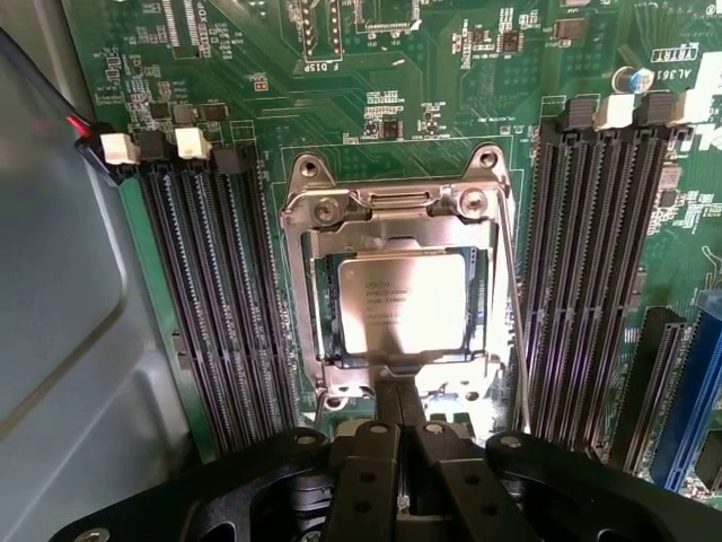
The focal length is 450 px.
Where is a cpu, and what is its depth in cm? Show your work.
Position in the image: (403, 302)
Opposite edges: (338, 305), (467, 300)
Size in pixels = √((467 − 338)² + (305 − 300)²) = 129 px
Physical size ≈ 4.5 cm
Depth = focal length × physical size / size in pixels = 450 × 4.5 / 129 = 15.7 cm
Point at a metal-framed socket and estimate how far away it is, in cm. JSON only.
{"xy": [395, 209], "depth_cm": 14.2}
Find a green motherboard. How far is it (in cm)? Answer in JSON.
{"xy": [451, 79], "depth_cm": 12.9}
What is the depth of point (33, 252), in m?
0.11
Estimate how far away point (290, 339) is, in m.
0.17
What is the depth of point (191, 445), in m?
0.20
